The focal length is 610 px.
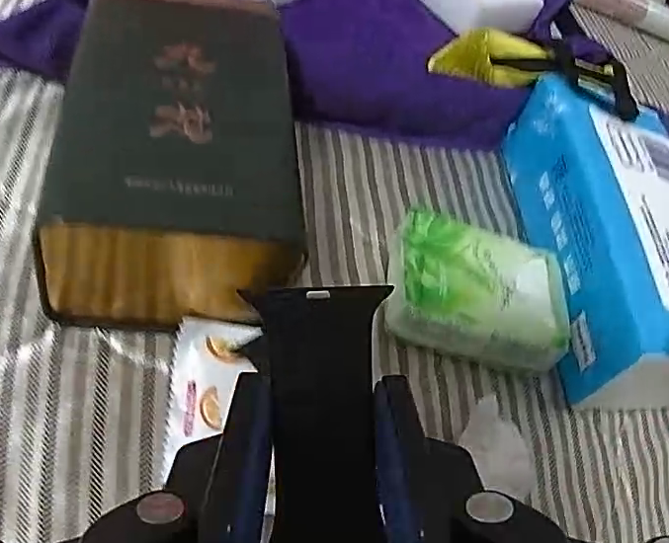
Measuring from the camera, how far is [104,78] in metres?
0.179

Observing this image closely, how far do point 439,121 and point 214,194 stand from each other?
16.6 cm

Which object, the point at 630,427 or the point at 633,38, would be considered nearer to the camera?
the point at 630,427

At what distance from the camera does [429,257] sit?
0.236m

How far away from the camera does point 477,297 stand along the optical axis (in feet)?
0.758

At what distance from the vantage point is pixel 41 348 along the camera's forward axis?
0.623ft

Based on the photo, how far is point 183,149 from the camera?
0.173 meters

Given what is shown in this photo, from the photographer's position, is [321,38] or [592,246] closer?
[592,246]

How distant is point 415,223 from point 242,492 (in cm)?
17.3

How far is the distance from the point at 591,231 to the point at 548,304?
1.45 inches

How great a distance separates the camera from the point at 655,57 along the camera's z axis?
50.9cm

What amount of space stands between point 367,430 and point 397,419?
16 millimetres

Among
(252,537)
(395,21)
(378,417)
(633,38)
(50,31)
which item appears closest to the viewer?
(252,537)

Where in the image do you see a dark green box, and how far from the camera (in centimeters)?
(166,156), 17.0 centimeters

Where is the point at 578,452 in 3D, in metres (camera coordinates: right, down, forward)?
(0.106, 0.080, 0.242)

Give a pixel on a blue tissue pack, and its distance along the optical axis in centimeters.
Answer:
(613,225), 23.5 centimeters

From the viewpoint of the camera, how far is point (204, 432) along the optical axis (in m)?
0.193

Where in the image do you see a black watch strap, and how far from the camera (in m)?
[324,442], 0.121 m

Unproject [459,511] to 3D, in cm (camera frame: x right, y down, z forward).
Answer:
(1.8, 3.5, 8.2)

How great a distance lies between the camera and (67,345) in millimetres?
194
